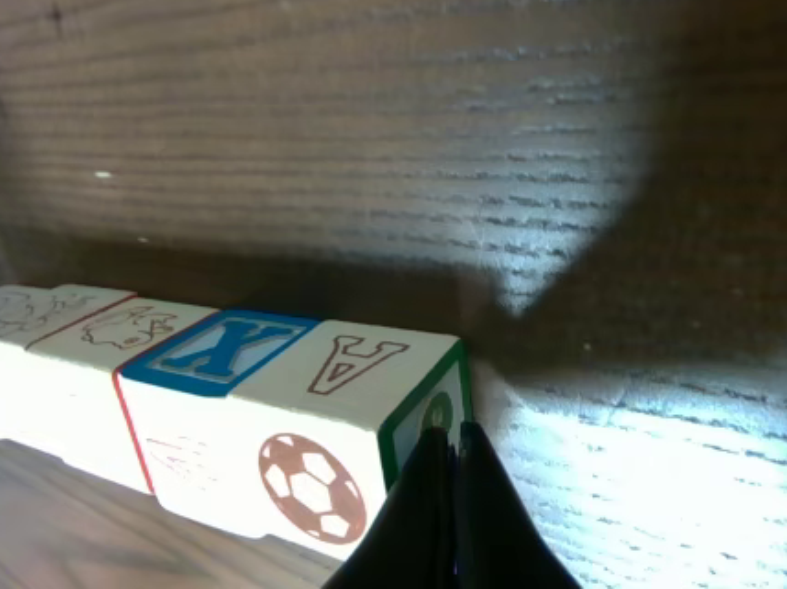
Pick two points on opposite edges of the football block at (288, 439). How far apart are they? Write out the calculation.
Physical span ≈ 3.9 cm
Opposite edges: (276, 535), (304, 320)
Span in pixels = √((304 − 276)² + (535 − 320)²) = 217 px
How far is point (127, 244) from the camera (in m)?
0.14
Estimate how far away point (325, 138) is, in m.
0.11
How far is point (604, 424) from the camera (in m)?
0.10
